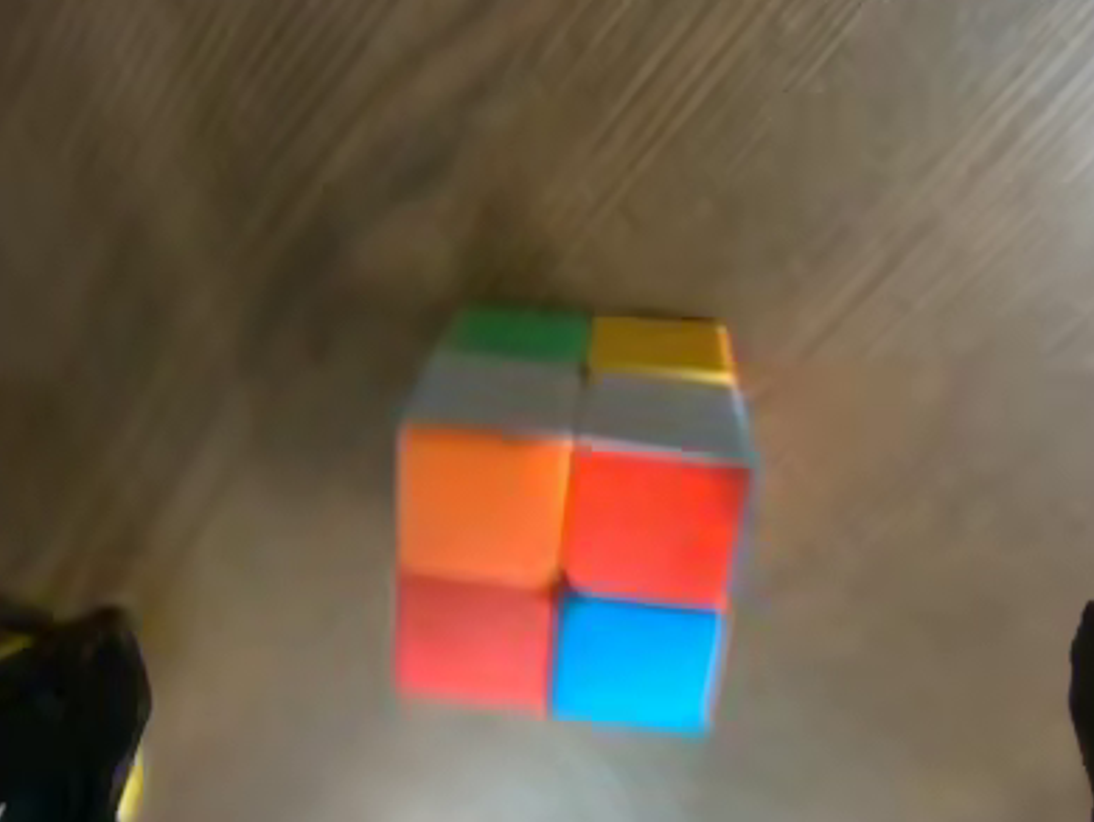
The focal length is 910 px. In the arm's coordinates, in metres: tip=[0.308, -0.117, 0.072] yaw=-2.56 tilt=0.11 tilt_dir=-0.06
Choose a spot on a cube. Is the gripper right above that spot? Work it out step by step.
Cube: at (576, 450)
Where the gripper would land: (604, 496)
Gap right in the image ≈ -0.004 m
Gap up in the image ≈ 0.007 m
Image right, in the arm's axes = (cos(yaw), sin(yaw)) = (cos(-2.56), sin(-2.56)) = (-0.836, -0.549)
Image up, in the arm's axes = (-sin(yaw), cos(yaw)) = (0.549, -0.836)
Move = gap right × image right + gap up × image up = -0.004 × (-0.836, -0.549) + 0.007 × (0.549, -0.836) = (0.007, -0.004) m
New position = tip + move = (0.308, -0.117) + (0.007, -0.004) = (0.315, -0.121) m
Distance to move = √(0.007² + (-0.004)²) = 0.008 m
Lined up (within 0.02 m)? 0.008 < 0.02, so yes
